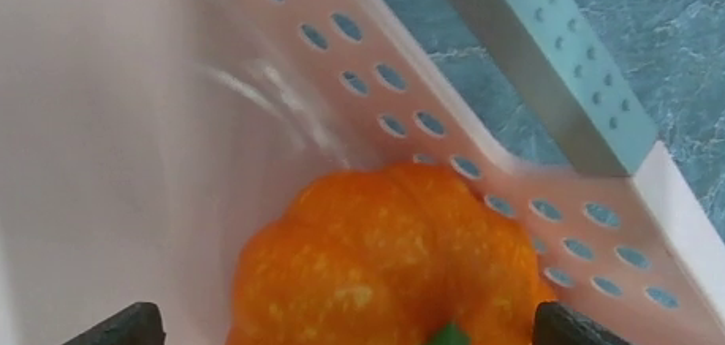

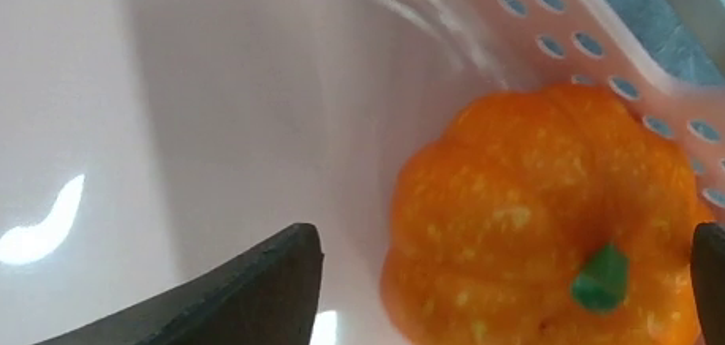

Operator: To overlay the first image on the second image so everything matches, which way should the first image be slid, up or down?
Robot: up
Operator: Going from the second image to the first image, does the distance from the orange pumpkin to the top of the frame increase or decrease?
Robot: increase
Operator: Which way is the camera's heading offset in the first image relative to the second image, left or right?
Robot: right
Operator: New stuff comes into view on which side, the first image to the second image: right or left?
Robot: left
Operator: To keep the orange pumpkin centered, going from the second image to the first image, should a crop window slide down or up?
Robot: down
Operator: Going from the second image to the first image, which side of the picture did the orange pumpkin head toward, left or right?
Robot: left
